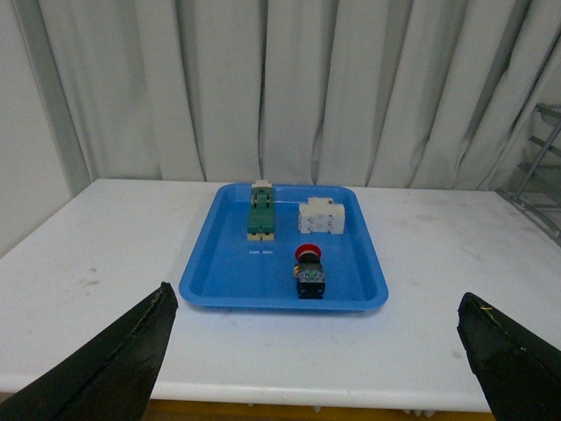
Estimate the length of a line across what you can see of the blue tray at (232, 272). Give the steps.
True span ~ 25.8 cm
Edge pixels: (196, 245), (373, 249)
Span in pixels = sqrt((373 - 196)**2 + (249 - 245)**2) = 177 px
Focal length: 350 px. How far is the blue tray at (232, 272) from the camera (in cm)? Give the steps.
Distance = focal length * true span / span in pixels = 350 * 25.8 / 177 = 51.0 cm
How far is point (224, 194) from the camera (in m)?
0.66
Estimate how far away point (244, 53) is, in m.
0.60
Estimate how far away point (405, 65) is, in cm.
60.3
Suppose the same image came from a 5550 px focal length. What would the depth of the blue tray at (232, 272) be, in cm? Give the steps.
Distance = focal length * true span / span in pixels = 5550 * 25.8 / 177 = 809.0 cm
